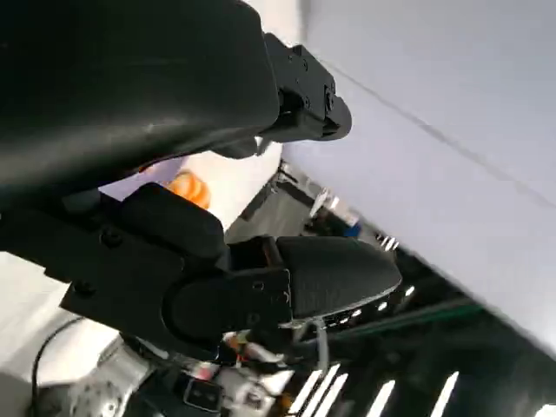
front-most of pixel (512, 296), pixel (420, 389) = pixel (512, 296)
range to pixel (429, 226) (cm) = 70.2
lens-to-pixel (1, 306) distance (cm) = 29.5
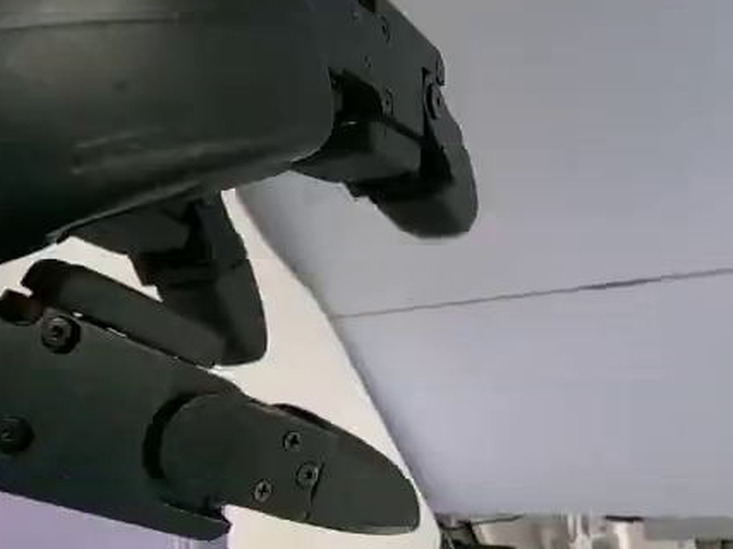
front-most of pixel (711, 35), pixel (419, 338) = pixel (711, 35)
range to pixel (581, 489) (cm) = 77.6
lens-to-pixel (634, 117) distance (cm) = 46.0
